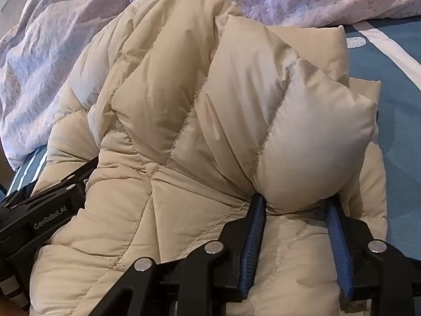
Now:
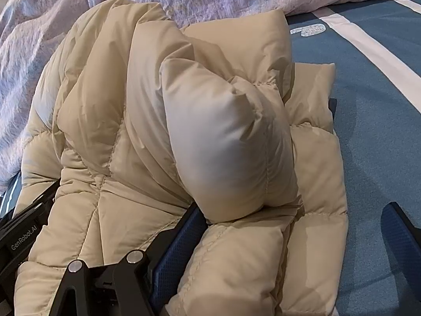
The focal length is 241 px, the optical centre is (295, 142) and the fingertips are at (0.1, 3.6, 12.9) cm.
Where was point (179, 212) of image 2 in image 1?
[237, 204]
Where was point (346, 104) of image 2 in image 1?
[387, 116]
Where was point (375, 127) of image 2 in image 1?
[414, 140]
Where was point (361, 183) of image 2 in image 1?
[401, 191]
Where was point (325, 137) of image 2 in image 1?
[372, 147]
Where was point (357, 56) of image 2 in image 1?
[397, 72]
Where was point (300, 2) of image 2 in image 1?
[343, 14]
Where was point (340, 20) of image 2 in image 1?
[379, 36]
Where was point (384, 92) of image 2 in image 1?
out of view
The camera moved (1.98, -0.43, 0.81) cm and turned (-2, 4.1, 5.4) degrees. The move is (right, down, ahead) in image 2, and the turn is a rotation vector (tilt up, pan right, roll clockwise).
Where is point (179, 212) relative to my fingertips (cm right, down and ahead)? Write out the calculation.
In image 1: (237, 204)
Lens distortion: too large to triangulate
Depth by eye ≈ 10.7 cm
Right of the camera ≈ -5.8 cm
Down from the camera ≈ 3.5 cm
From the fingertips = (right, down, depth) - fingertips = (-5.8, 3.5, 10.7) - (0.1, 3.6, 12.9) = (-5.9, -0.1, -2.2) cm
If I closed now, would that point be between the fingertips? no
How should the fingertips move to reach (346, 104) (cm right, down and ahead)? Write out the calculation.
In image 1: (387, 116)
Lens distortion: too large to triangulate
Depth by eye ≈ 18.0 cm
Right of the camera = (x - centre x) × depth / focal length = (346 - 295) × 18.0 / 241 = 3.8 cm
Down from the camera = (y - centre y) × depth / focal length = (104 - 142) × 18.0 / 241 = -2.8 cm
From the fingertips = (right, down, depth) - fingertips = (3.8, -2.8, 18.0) - (0.1, 3.6, 12.9) = (3.7, -6.4, 5.1) cm
If I closed now, would that point be between the fingertips? no
